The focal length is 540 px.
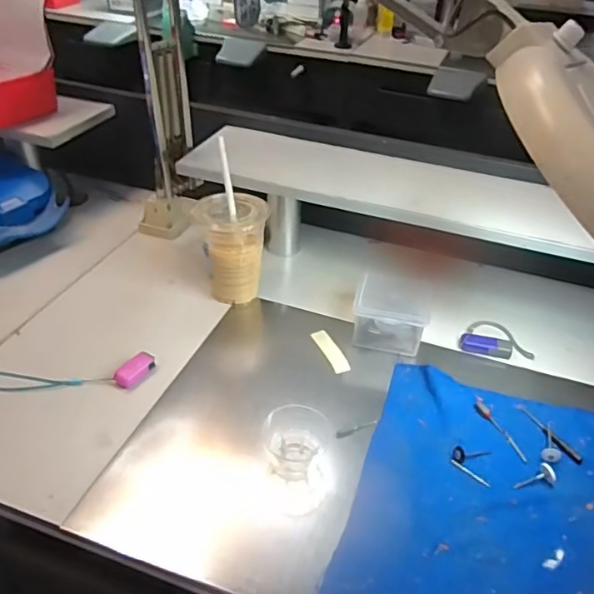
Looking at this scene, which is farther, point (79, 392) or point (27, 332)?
point (27, 332)

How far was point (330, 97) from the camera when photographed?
180.1cm

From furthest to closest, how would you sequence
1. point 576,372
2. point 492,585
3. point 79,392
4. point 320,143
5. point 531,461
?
1. point 320,143
2. point 576,372
3. point 79,392
4. point 531,461
5. point 492,585

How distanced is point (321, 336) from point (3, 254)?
1.504 feet

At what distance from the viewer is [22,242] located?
0.785 meters

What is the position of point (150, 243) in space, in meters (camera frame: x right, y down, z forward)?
(-0.216, -0.076, 0.813)

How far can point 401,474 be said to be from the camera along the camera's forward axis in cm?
49.6

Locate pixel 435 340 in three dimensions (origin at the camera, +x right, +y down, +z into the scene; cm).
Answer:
(17.6, 5.7, 67.4)

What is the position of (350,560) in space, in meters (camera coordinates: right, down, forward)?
(0.044, 0.218, 0.429)

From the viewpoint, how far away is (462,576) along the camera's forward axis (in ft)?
1.396

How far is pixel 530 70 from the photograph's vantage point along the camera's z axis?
1.121ft

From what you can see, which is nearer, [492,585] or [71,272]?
[492,585]

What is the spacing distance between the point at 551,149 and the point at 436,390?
0.332 metres

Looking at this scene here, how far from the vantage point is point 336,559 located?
0.432 m

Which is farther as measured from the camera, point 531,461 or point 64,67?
point 64,67

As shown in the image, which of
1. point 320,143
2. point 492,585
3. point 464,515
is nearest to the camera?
point 492,585

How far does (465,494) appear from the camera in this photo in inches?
19.11

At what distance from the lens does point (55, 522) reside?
45.8cm

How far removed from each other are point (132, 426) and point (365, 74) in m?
1.498

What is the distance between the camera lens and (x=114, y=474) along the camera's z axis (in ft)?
1.659

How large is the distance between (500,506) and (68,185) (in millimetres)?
820

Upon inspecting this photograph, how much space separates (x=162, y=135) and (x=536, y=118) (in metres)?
0.516

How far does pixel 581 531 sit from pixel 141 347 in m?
0.492
